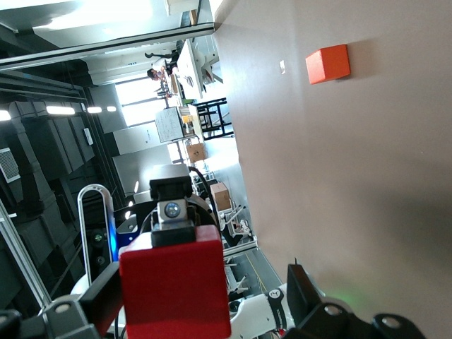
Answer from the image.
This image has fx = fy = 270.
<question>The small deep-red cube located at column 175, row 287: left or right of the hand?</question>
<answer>Left.</answer>
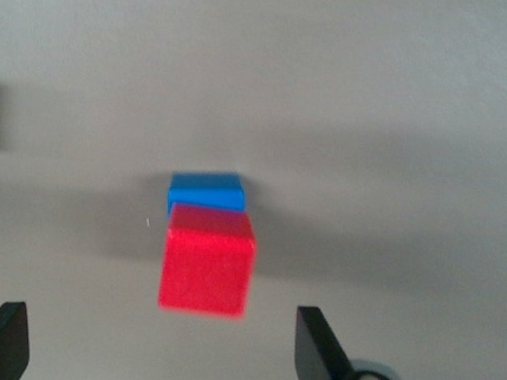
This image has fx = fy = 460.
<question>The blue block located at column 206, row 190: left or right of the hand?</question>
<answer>Right.</answer>
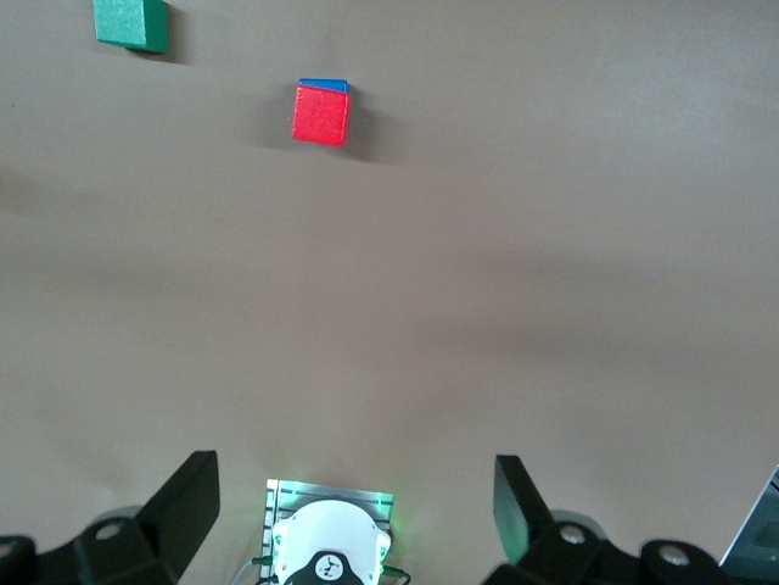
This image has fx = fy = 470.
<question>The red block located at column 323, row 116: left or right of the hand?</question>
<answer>Left.</answer>
